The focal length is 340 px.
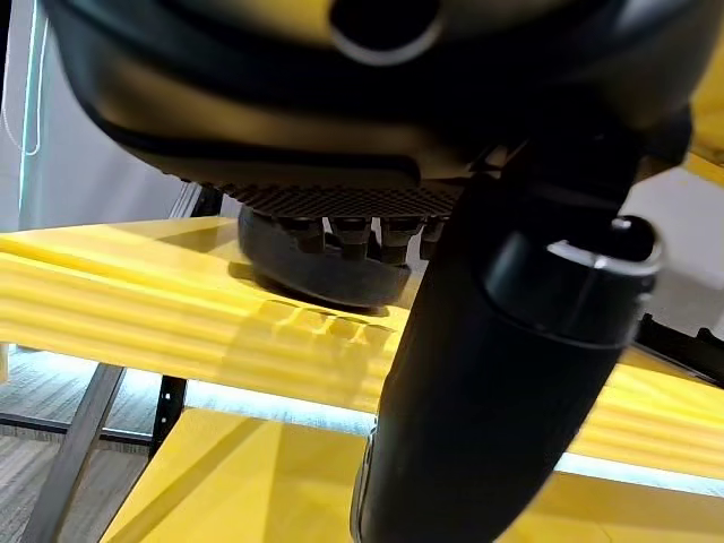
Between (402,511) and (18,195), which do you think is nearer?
(402,511)

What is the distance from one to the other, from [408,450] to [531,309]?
0.160 ft

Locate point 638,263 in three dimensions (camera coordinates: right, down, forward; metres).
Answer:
(0.047, -0.005, 0.062)

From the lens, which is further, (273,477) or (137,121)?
(273,477)

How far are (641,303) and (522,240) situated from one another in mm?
26

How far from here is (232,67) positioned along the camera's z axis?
49mm

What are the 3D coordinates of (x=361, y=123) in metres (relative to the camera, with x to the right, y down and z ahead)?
(-0.002, -0.027, 0.056)

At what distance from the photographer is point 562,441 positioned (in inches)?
3.02

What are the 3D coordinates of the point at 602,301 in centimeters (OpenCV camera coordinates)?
(4.1, 0.2, 6.2)

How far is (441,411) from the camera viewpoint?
0.267 ft

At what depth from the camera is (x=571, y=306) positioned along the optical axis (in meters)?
0.063

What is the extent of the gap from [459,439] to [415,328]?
0.027m

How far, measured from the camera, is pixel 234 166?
6.5cm

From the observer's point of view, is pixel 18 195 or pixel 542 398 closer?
pixel 542 398

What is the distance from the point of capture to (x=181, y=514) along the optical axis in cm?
46.4

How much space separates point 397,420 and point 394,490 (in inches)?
0.77

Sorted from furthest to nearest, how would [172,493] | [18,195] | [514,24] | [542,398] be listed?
[18,195], [172,493], [542,398], [514,24]

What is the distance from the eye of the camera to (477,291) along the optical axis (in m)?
0.070

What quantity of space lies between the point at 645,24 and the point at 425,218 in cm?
6.1

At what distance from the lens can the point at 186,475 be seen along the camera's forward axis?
0.519 m

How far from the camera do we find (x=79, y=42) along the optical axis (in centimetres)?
4.5

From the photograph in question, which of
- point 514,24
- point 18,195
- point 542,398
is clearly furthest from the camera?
point 18,195
